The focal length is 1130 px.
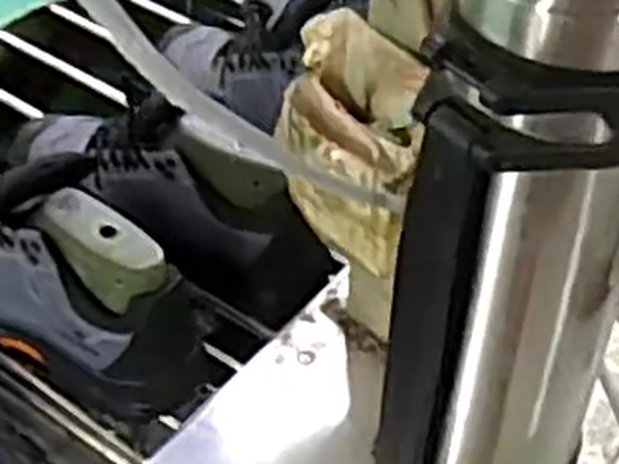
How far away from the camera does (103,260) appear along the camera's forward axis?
74.6 cm

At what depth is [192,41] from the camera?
1.04m

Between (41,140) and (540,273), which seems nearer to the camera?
(540,273)

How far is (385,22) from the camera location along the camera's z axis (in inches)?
25.30

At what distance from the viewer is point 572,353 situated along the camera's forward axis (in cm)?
61.6

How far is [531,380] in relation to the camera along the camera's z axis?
63.0 cm

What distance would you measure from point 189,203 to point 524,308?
327 millimetres

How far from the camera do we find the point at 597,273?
22.65 inches

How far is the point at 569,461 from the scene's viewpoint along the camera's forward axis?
0.69 m

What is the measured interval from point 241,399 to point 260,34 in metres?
0.35

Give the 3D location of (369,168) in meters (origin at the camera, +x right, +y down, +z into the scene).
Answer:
(0.035, -0.036, 0.643)

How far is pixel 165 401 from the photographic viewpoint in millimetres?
798

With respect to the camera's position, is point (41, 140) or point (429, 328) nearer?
point (429, 328)

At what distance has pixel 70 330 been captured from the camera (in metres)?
0.77

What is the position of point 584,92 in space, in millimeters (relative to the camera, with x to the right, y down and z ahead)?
(117, -59, 475)

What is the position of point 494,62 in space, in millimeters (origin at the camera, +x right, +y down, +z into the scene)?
(79, -73, 479)

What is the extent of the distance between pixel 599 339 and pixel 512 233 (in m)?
0.10

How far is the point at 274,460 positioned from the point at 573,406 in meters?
0.20

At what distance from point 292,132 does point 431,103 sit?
184 millimetres

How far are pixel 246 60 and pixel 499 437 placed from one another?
462 mm
